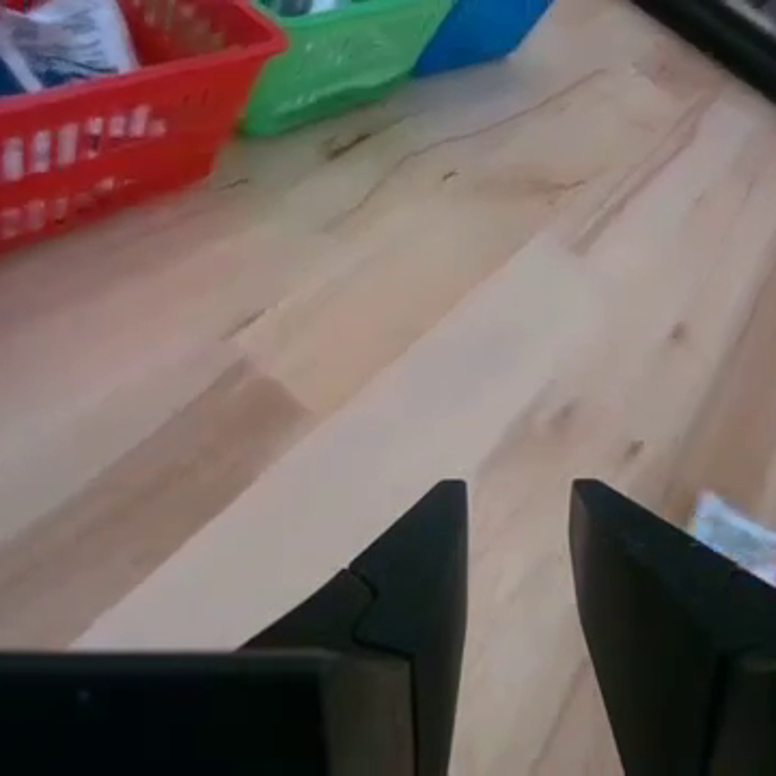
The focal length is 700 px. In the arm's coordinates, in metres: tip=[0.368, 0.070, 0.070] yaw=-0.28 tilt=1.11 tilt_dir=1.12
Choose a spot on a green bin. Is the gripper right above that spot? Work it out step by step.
Green bin: pixel (356, 44)
Going straight down, the gripper lands at: (389, 686)
Error right in the picture ≈ -0.042 m
Error up in the picture ≈ 0.204 m
Picture right, in the arm's axes = (cos(yaw), sin(yaw)) = (cos(-0.28), sin(-0.28)) = (0.961, -0.276)
Picture up, in the arm's axes = (-sin(yaw), cos(yaw)) = (0.276, 0.961)
Move = error right · picture right + error up · picture up = -0.042 · (0.961, -0.276) + 0.204 · (0.276, 0.961) = (0.016, 0.208) m
New position = tip + move = (0.368, 0.070) + (0.016, 0.208) = (0.384, 0.278) m
Distance to move = √(0.016² + 0.208²) = 0.209 m
Lined up (within 0.02 m)? 0.209 ≥ 0.02, so no
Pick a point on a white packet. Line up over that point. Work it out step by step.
White packet: pixel (70, 33)
Going straight down, the gripper lands at: (389, 686)
Error right in the picture ≈ -0.126 m
Error up in the picture ≈ 0.164 m
Picture right, in the arm's axes = (cos(yaw), sin(yaw)) = (cos(-0.28), sin(-0.28)) = (0.961, -0.276)
Picture up, in the arm's axes = (-sin(yaw), cos(yaw)) = (0.276, 0.961)
Move = error right · picture right + error up · picture up = -0.126 · (0.961, -0.276) + 0.164 · (0.276, 0.961) = (-0.076, 0.192) m
New position = tip + move = (0.368, 0.070) + (-0.076, 0.192) = (0.292, 0.262) m
Distance to move = √((-0.076)² + 0.192²) = 0.206 m
Lined up before the move (within 0.02 m)? 0.206 ≥ 0.02, so no
